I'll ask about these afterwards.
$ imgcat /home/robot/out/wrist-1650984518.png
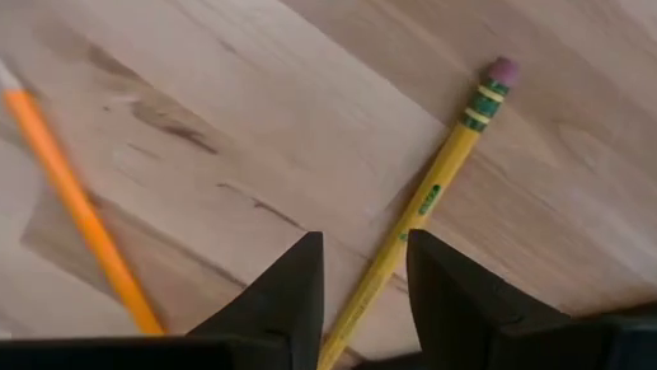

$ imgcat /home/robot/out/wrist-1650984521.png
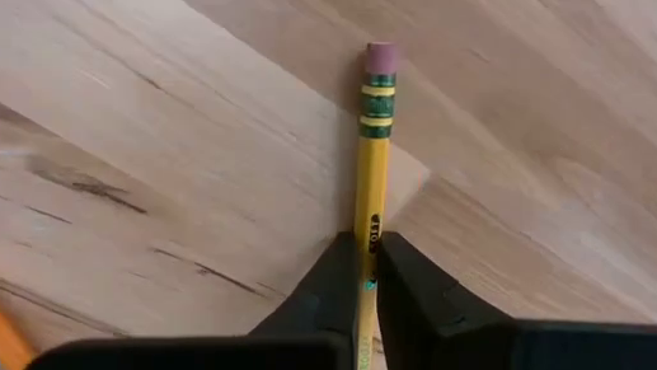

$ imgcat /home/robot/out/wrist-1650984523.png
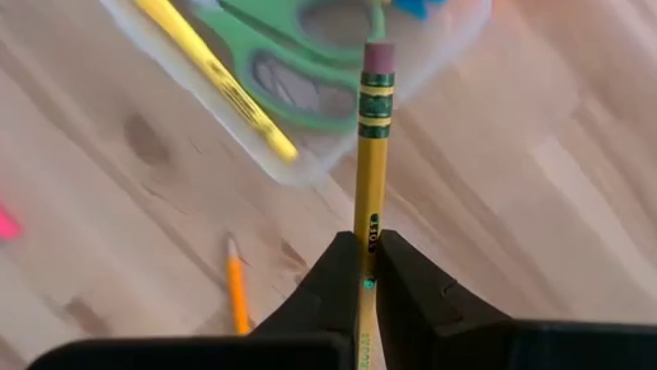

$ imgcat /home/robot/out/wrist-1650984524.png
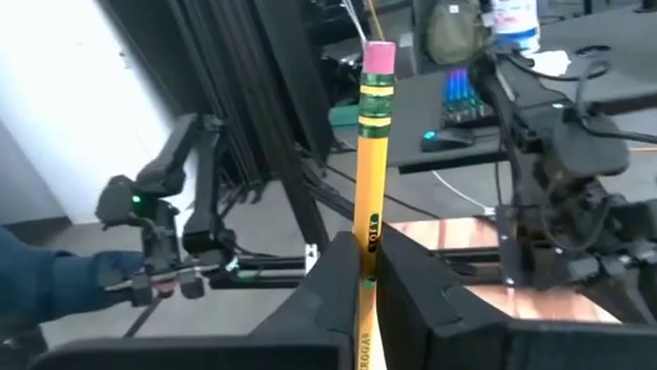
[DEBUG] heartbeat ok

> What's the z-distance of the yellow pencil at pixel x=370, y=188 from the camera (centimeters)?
9.5
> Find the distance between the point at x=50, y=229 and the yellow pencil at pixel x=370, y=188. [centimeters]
462.8
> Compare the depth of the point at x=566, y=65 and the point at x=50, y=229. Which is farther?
point at x=50, y=229
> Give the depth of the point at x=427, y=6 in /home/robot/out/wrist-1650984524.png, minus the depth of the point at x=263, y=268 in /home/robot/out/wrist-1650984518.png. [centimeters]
307.0
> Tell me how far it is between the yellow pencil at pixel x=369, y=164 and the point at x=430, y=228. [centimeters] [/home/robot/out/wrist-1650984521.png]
2.7
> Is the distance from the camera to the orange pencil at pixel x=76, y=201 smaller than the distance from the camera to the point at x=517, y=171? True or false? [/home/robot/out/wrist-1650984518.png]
false
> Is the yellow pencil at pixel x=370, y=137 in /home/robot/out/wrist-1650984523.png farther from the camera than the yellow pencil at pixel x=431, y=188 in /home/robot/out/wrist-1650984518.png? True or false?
false
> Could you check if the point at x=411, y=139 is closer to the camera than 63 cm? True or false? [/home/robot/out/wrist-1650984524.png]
false
